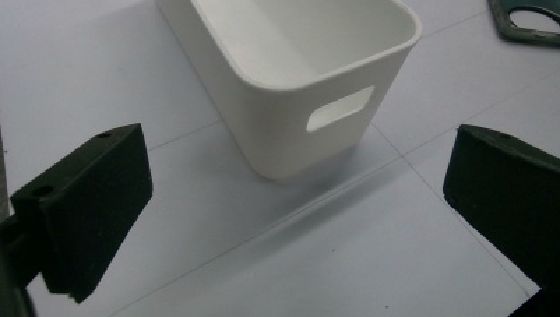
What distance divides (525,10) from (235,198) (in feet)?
1.171

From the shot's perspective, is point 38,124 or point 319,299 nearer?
point 319,299

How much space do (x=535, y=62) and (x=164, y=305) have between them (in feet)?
1.172

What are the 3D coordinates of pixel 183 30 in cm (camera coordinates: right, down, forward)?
(-7.0, -9.3, 22.0)

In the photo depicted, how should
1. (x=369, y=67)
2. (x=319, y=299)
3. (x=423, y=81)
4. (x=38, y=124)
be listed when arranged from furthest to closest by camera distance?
(x=423, y=81)
(x=38, y=124)
(x=319, y=299)
(x=369, y=67)

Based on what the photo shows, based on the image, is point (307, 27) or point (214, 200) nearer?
point (214, 200)

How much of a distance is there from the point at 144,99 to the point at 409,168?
0.210 metres

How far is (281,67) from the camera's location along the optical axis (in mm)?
260

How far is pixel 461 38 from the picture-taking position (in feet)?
0.954

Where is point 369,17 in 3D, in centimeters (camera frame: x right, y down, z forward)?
(5.2, -8.2, 17.6)

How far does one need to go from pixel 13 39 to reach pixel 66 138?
0.142 metres

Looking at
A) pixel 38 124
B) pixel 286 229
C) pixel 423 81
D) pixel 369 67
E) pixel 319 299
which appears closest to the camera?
pixel 369 67

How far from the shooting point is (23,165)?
0.683ft

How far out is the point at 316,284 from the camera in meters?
0.172

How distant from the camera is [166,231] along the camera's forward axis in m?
0.187

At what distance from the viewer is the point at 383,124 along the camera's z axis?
233 millimetres

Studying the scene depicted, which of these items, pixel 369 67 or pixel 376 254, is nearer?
pixel 369 67

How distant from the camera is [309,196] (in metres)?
0.201

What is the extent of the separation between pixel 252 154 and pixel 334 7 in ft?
0.368

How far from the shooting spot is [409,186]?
206mm

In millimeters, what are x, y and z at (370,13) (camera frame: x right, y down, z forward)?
(52, -83, 174)

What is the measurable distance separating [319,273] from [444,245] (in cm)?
8.1

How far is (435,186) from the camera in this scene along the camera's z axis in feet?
0.678
